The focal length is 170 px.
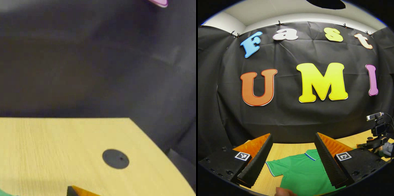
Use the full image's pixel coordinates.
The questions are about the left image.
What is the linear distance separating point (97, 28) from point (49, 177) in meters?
0.31

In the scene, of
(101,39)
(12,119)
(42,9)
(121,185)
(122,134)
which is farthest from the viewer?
(122,134)

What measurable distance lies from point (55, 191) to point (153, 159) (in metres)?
0.21

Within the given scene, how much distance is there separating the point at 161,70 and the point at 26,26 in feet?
1.18

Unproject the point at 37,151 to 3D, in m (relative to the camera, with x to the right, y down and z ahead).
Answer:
(-0.091, 0.095, 0.225)

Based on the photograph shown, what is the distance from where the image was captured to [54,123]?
0.32 m

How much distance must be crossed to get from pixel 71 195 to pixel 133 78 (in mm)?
338

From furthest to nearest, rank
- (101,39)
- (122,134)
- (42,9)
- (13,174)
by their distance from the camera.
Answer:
1. (122,134)
2. (101,39)
3. (42,9)
4. (13,174)

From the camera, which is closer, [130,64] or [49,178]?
[49,178]

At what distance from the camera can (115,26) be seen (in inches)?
12.55

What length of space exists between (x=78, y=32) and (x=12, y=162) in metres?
0.28

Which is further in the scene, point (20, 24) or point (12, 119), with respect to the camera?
point (12, 119)

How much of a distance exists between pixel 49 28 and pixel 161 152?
36.2cm

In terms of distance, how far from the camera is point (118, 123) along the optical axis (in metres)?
0.40

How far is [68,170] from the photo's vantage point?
209 mm

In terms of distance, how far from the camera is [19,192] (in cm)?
14.5

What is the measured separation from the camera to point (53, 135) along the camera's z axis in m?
0.28

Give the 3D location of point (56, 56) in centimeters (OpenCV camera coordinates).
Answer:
(-7.3, -9.1, 29.1)

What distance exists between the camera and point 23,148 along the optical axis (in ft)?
0.72

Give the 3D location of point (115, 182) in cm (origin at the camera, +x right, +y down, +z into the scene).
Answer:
(3.9, 13.8, 21.6)

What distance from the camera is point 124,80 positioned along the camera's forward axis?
0.40 metres

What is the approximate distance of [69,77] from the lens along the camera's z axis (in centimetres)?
32.6

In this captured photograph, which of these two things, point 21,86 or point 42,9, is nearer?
point 42,9
